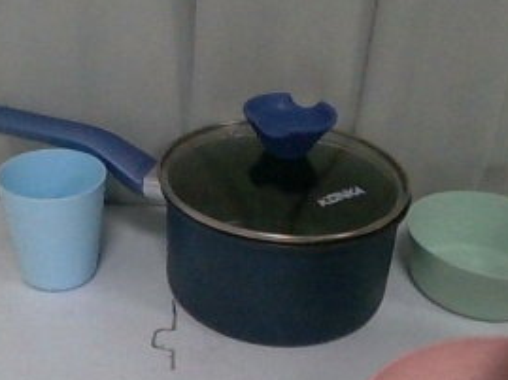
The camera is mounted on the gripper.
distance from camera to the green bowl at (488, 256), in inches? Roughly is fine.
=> 23 inches
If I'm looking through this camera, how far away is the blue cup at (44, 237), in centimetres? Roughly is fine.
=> 52 centimetres
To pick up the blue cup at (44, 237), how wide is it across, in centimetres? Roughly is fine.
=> 6 centimetres
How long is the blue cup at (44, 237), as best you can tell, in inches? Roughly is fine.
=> 4 inches
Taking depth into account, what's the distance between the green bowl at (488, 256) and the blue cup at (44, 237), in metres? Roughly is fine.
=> 0.34 metres
